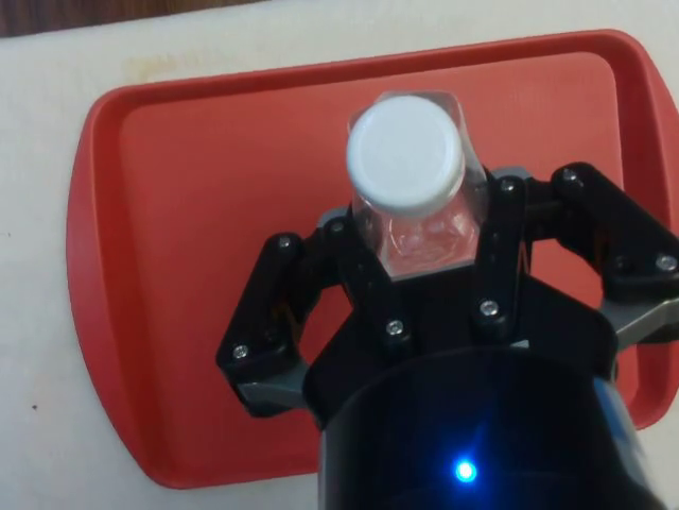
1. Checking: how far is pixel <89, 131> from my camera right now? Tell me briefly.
I'd estimate 0.396 m.
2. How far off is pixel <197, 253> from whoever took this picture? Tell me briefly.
Pixel <197, 253> sits about 0.423 m away.
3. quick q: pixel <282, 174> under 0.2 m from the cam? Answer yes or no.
No
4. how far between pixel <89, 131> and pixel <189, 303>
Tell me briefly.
I'd say 0.123 m.
